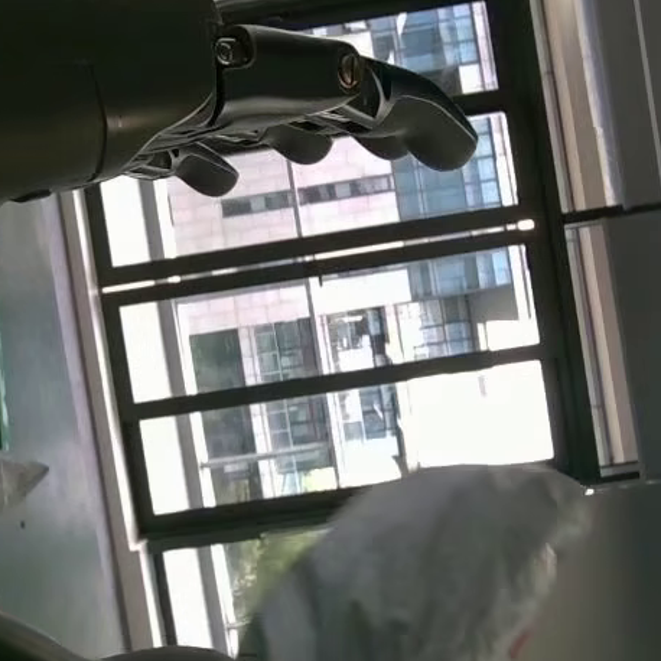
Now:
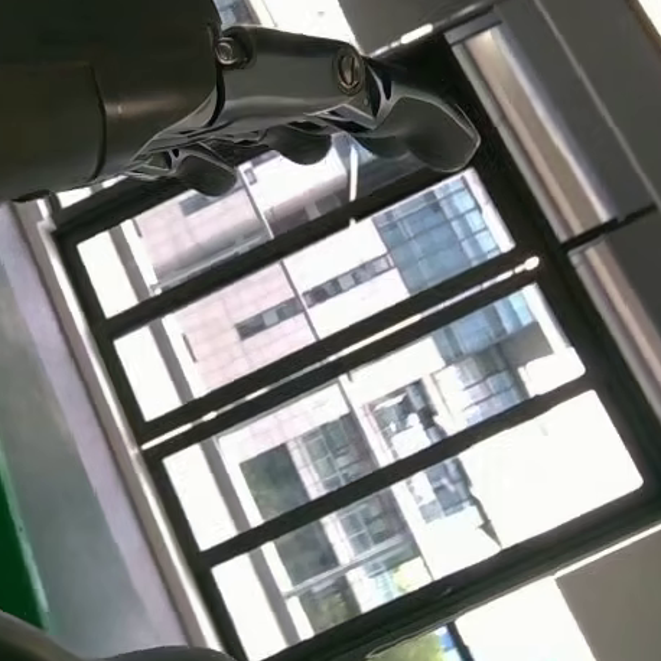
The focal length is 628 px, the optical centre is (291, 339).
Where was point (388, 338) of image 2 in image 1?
[367, 255]
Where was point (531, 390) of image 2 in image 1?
[483, 345]
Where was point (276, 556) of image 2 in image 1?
[201, 428]
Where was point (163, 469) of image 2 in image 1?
[117, 317]
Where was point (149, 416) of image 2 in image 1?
[116, 263]
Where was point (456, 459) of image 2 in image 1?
[392, 388]
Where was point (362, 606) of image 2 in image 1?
[266, 495]
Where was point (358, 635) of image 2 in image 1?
[256, 516]
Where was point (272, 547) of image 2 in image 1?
[199, 419]
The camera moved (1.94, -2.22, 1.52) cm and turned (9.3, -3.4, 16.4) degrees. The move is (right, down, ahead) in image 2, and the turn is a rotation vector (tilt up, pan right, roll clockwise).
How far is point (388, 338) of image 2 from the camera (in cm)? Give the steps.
Match in image 1: (367, 255)
Lens distortion: small
Corrected for the turn = (367, 255) rotated by (-9.3, 3.4, -16.4) degrees = (391, 333)
Parallax in y = 333 − 338 = -5 px, too small to triangulate
Depth by eye ≈ 321.3 cm
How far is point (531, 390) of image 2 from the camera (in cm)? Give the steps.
Match in image 1: (483, 345)
Lens distortion: small
Corrected for the turn = (483, 345) rotated by (-9.3, 3.4, -16.4) degrees = (534, 386)
Parallax in y = 386 − 390 = -4 px, too small to triangulate
Depth by eye ≈ 304.0 cm
